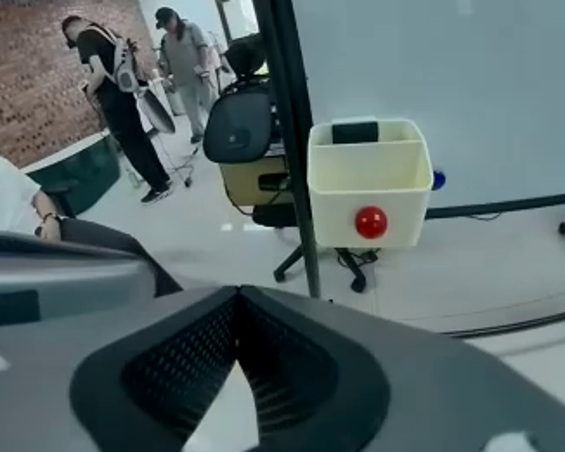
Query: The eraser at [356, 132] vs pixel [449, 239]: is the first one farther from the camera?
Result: No.
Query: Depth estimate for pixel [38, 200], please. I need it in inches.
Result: About 34.1in.
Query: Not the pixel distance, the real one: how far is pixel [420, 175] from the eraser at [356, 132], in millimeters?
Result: About 83mm.
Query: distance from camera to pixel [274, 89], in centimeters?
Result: About 27.1cm.
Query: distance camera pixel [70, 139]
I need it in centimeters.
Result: About 246.9cm.
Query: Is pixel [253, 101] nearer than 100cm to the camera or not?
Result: Yes.
